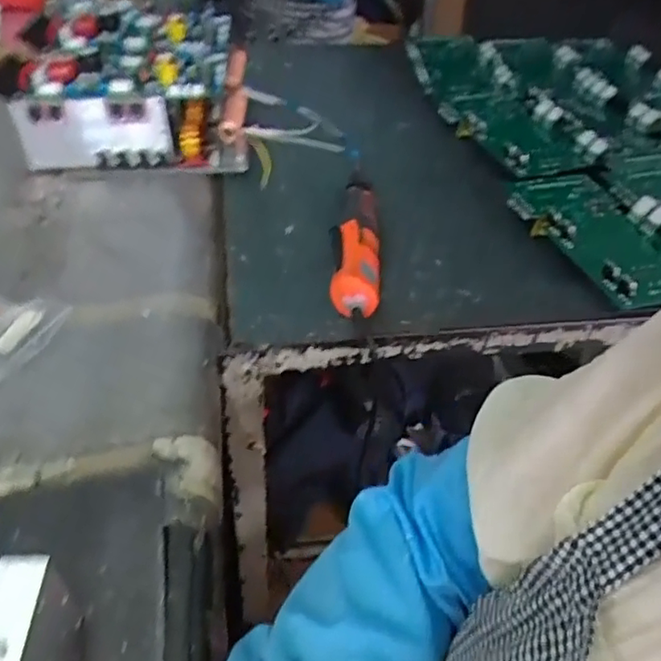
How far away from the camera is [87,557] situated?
398 mm

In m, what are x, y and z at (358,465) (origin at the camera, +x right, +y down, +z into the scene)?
(0.040, 0.193, 0.874)

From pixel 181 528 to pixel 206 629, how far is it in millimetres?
67

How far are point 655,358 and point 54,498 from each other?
39.5 cm

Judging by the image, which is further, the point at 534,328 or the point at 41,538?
the point at 534,328

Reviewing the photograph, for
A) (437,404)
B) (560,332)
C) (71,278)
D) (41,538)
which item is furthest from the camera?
(437,404)

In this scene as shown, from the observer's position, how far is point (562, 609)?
0.805 feet

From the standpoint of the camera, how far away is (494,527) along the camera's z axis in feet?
0.982

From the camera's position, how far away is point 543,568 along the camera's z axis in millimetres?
257

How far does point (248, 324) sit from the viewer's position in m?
0.572

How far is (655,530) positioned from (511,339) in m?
0.389

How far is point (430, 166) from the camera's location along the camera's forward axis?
0.895 metres

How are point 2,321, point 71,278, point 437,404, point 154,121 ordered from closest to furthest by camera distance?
point 2,321
point 71,278
point 154,121
point 437,404

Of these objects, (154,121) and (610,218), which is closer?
(610,218)

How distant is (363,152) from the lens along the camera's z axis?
892 mm

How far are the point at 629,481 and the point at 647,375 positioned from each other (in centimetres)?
4.6

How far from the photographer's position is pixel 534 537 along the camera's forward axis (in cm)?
28.4

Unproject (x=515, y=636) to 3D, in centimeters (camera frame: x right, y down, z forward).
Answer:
(7.9, 13.2, 26.2)

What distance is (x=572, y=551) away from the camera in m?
0.247

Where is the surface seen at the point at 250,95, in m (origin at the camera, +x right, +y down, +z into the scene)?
(-0.132, -0.388, 1.005)

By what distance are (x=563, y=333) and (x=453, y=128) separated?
53.1 centimetres

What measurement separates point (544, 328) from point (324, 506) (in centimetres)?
42.1

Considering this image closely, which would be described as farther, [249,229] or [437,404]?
[437,404]
